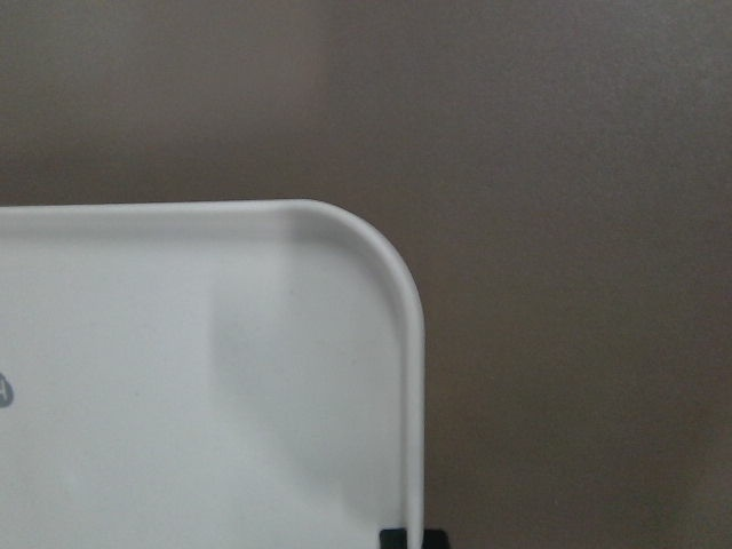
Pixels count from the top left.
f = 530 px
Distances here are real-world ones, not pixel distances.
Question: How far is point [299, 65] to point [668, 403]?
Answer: Close to 21.0 centimeters.

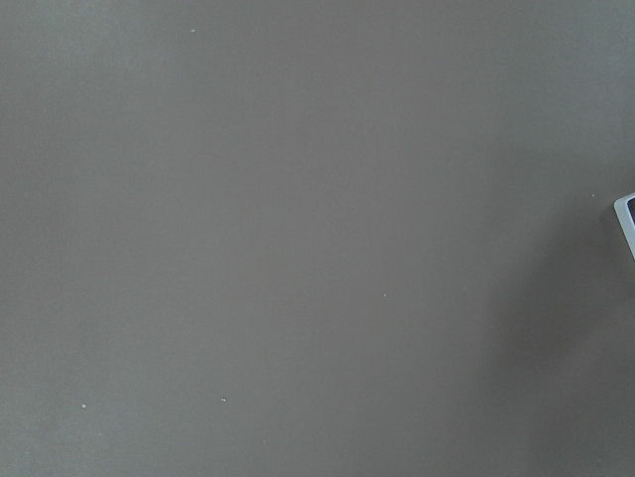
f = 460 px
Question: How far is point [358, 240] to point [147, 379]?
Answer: Close to 19.9 centimeters.

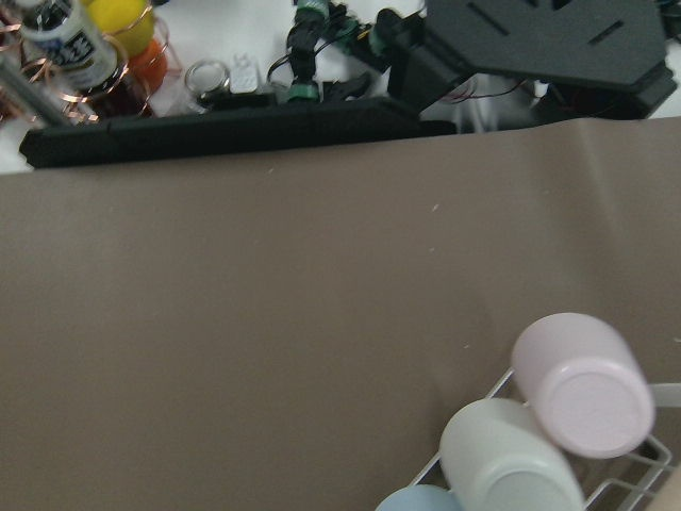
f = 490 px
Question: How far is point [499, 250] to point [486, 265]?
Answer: Close to 2.0 centimeters.

